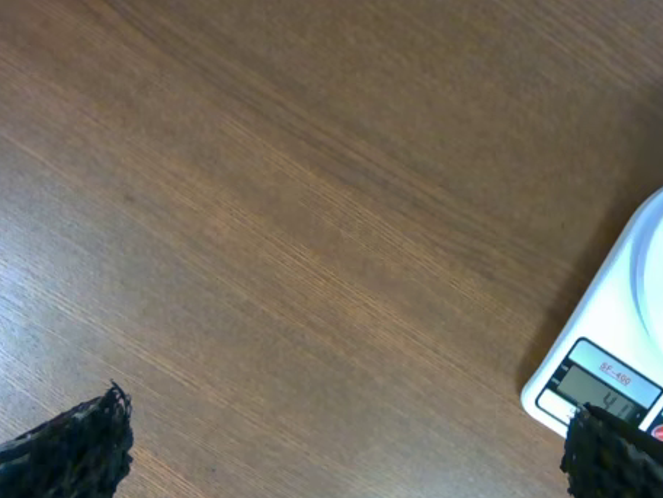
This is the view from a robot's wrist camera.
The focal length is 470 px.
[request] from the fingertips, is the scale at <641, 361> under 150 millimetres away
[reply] no
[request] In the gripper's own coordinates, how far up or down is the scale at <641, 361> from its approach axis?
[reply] down 122 millimetres
